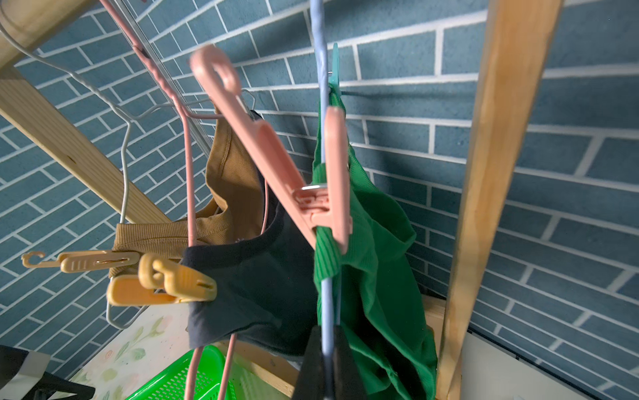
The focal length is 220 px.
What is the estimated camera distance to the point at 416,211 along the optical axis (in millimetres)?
342

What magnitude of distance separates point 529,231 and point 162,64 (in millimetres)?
834

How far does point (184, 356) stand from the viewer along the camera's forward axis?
17.40 inches

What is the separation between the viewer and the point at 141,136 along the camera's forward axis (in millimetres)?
630

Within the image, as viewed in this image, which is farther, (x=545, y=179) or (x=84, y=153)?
(x=84, y=153)

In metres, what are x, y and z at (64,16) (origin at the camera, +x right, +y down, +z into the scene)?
(-0.187, -0.129, 0.163)

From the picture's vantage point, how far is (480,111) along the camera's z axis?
8.7 cm

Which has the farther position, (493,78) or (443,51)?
(443,51)

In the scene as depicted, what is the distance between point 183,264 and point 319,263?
11.4 cm

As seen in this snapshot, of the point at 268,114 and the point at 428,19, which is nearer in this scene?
the point at 428,19

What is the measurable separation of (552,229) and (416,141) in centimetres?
16.2

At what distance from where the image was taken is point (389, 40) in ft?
0.71

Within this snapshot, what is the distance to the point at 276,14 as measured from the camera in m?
0.28

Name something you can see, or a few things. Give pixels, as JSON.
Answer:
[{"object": "pink clothespin", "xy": [325, 207]}, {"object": "blue hanger", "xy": [328, 300]}]

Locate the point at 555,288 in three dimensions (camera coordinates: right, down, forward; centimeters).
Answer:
(28.4, 9.2, 27.3)

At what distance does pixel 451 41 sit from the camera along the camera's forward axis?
0.19 metres

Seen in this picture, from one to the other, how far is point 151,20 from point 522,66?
692 millimetres

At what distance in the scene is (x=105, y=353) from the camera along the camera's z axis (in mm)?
622
